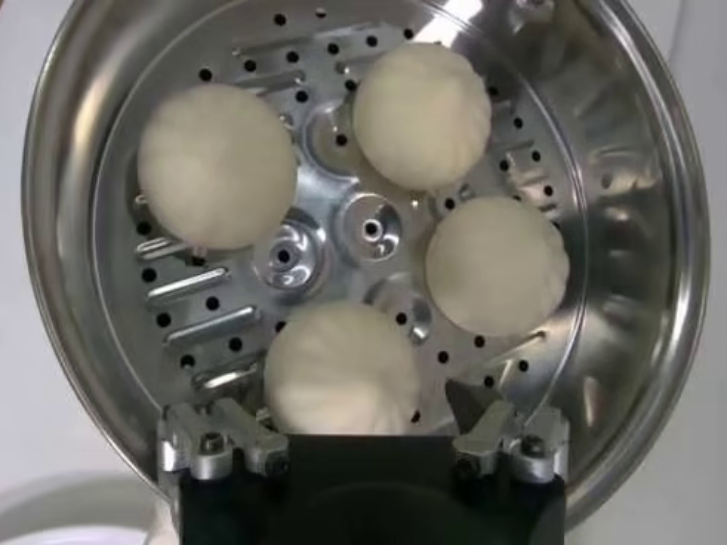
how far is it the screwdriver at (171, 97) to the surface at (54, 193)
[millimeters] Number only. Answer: no screwdriver visible
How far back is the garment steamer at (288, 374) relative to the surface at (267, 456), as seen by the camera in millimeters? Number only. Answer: no garment steamer in view
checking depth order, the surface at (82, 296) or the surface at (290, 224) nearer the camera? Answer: surface at (82, 296)
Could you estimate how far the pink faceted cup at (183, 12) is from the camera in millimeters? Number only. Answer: not found
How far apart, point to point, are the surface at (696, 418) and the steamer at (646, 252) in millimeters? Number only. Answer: 326
